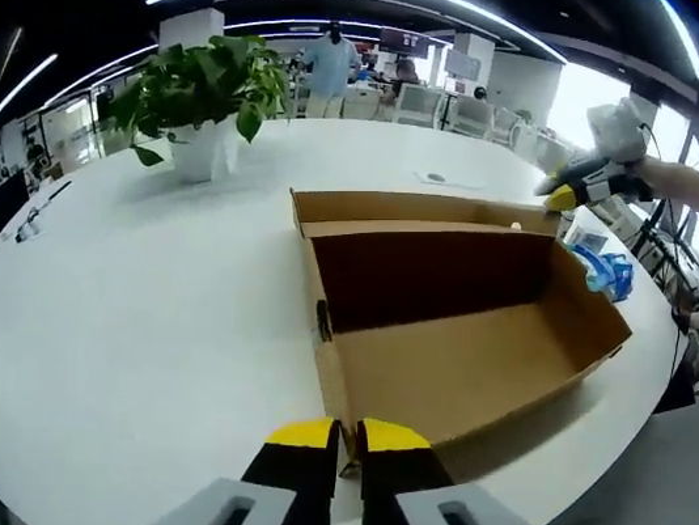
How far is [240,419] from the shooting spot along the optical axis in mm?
173

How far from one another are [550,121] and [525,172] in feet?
14.59

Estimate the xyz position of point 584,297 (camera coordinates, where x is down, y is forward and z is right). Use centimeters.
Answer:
(3.1, 22.2, 26.1)

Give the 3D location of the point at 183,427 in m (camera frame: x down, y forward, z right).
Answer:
(0.125, 0.158, -0.131)

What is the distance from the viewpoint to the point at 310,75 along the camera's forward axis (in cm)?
225.5

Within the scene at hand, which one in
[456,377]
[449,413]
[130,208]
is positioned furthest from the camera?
[130,208]

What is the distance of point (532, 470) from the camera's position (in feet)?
0.47

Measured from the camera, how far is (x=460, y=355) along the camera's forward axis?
232 mm

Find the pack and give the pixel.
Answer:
(605,269)

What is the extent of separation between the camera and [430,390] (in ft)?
0.66

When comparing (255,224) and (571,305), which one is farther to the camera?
(255,224)

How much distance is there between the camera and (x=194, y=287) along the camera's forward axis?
0.27 metres

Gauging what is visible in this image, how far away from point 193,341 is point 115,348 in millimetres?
97

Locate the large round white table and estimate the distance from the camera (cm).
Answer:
(114, 330), 21.2 cm

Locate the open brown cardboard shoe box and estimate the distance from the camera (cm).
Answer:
(467, 343), 24.4 cm

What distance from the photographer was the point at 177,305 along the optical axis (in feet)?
0.82

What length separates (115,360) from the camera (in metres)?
0.19

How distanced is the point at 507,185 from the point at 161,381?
2.651 ft

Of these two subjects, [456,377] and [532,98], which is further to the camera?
[532,98]

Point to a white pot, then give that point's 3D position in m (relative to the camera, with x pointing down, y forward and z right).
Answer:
[198,155], at (-0.207, 0.433, -0.279)

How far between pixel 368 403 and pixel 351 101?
3.05 meters
